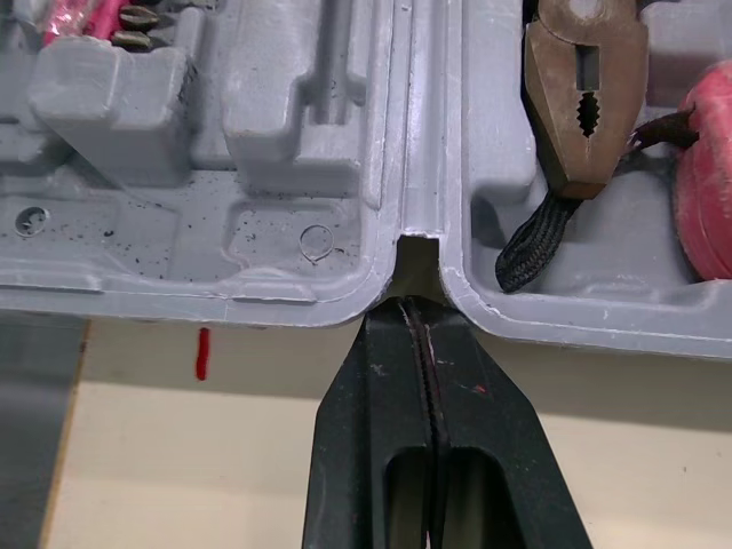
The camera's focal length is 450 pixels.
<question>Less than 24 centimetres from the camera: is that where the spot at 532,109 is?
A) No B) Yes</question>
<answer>B)</answer>
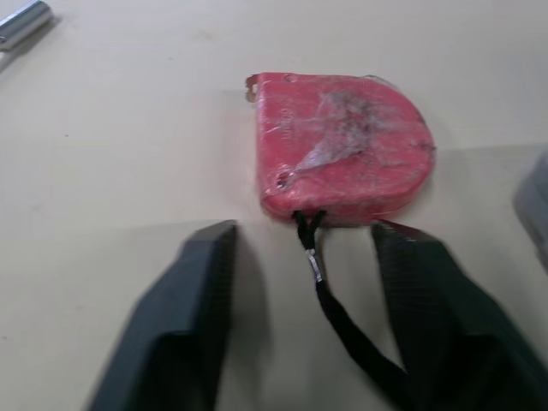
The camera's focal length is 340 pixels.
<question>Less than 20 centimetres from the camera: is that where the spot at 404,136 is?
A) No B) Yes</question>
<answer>B)</answer>
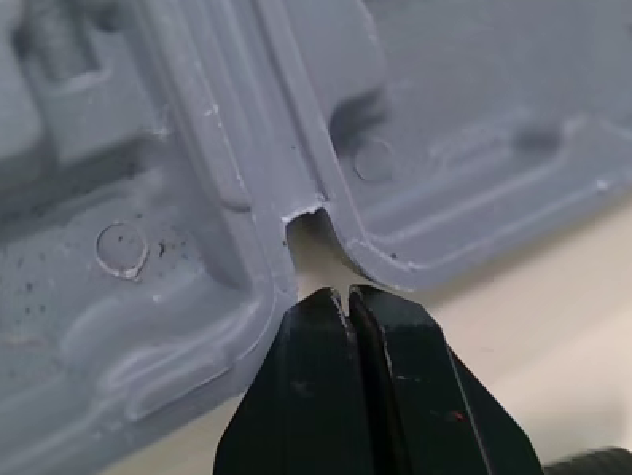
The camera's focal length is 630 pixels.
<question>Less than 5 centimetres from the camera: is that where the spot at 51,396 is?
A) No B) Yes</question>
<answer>A)</answer>
